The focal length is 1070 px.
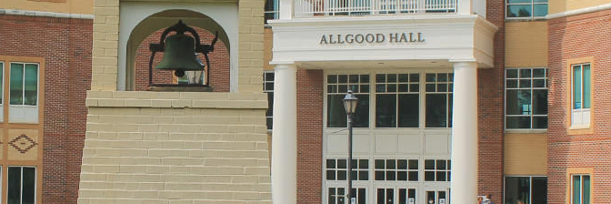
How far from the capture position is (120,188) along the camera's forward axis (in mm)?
10663

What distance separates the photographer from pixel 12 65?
111 ft

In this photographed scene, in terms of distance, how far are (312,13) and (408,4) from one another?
10.0ft

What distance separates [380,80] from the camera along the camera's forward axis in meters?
36.0

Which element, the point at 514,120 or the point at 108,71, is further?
the point at 514,120

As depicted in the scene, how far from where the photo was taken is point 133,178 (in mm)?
10683

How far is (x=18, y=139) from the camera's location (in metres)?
33.9

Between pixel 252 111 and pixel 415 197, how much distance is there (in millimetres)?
25430

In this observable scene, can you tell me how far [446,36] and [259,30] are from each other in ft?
72.3

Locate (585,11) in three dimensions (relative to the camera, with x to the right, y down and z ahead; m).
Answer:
(8.46, -2.73, 33.99)

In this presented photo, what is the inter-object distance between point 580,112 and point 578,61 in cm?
157

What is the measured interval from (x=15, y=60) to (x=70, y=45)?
1886mm

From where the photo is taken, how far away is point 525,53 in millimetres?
35210

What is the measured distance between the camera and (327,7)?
34.8 m

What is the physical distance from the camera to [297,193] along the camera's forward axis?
36230 mm

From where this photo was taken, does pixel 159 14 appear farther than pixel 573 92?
No

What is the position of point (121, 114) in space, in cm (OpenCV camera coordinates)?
(-188, 12, 1084)

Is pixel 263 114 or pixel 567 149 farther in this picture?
pixel 567 149

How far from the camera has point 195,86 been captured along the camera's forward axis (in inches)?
454

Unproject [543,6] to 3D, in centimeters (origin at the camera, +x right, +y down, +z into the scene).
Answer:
(747, -299, 3527)

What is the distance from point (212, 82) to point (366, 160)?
5.86 meters
